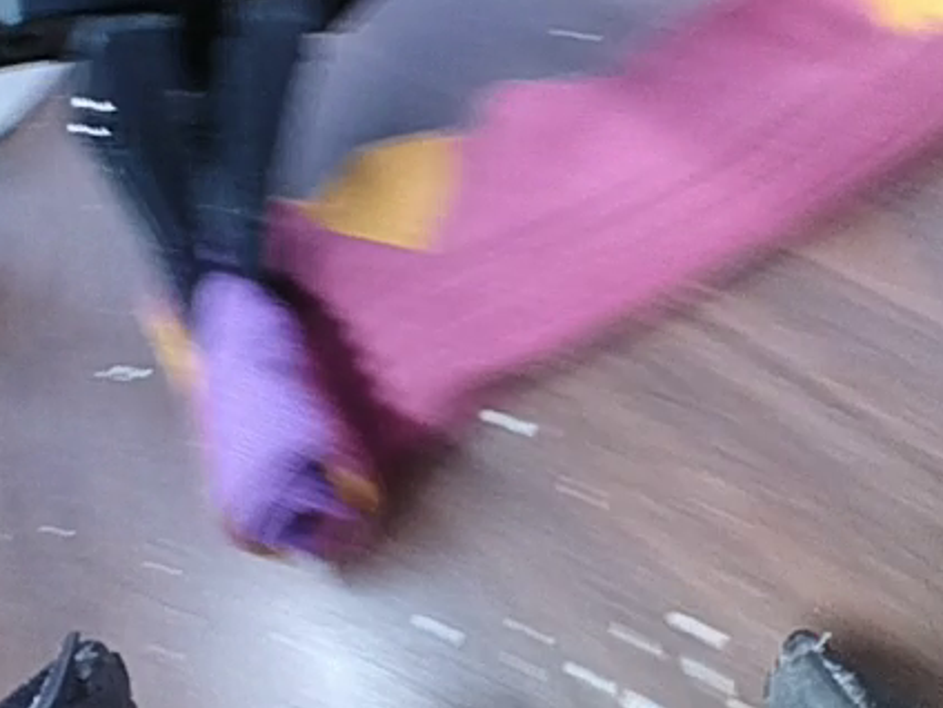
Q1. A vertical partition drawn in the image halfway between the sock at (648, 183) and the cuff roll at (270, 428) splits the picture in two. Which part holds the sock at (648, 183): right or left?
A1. right

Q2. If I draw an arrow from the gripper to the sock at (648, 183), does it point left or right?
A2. right

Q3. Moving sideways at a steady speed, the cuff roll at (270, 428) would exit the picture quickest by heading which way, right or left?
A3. left

